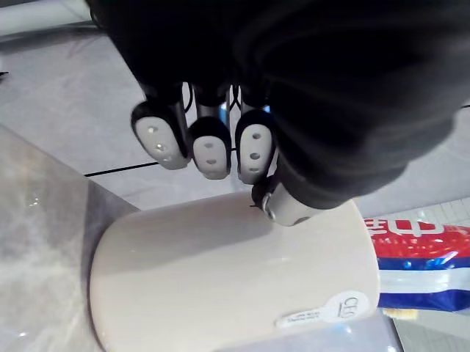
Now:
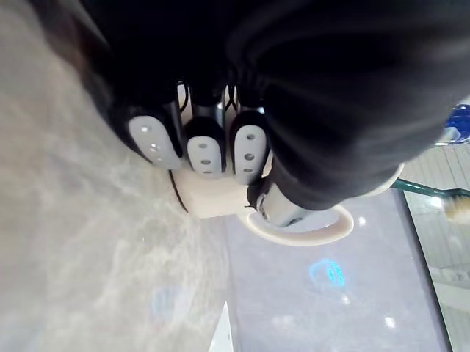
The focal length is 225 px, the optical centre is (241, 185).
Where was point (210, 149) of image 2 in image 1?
moved
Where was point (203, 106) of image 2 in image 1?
on the gripper
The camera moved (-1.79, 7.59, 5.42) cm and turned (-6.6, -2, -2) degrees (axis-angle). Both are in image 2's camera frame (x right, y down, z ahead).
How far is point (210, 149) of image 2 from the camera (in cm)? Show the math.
Same point in image 1: it moved, so can't triangulate
Depth ≈ 10.3 cm
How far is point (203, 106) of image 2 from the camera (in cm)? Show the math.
Same point in image 1: it moves with the camera, so can't triangulate
Depth ≈ 10.1 cm
